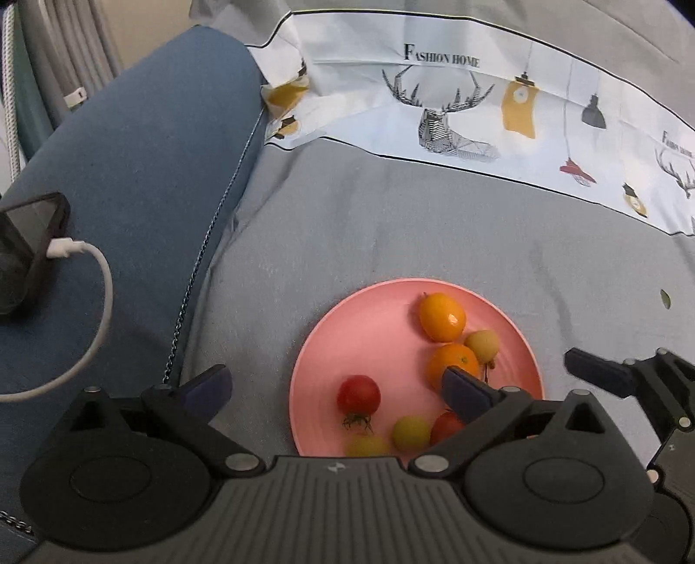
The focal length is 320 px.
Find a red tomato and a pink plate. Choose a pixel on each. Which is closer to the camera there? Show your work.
Red tomato: at (358, 395), depth ~ 21.0 cm
Pink plate: at (373, 329), depth ~ 25.6 cm
Comparison: 21.0 < 25.6
Closer: red tomato
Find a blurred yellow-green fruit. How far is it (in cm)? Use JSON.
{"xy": [369, 445], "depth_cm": 20.4}
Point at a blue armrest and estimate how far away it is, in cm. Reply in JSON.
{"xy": [143, 173], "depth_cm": 18.7}
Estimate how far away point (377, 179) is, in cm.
35.6
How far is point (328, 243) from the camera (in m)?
0.305
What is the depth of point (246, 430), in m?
0.209
